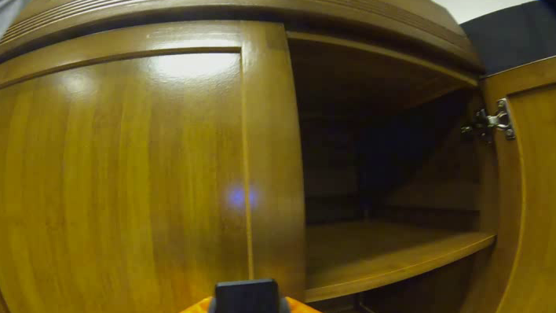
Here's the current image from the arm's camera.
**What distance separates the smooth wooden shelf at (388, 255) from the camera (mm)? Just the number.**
218

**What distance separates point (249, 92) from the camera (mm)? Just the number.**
145

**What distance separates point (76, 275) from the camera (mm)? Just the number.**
98

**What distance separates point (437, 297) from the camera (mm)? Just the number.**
284

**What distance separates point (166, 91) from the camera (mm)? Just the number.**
134

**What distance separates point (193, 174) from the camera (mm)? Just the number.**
130

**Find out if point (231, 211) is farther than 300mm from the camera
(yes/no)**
no

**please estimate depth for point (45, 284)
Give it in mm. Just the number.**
88

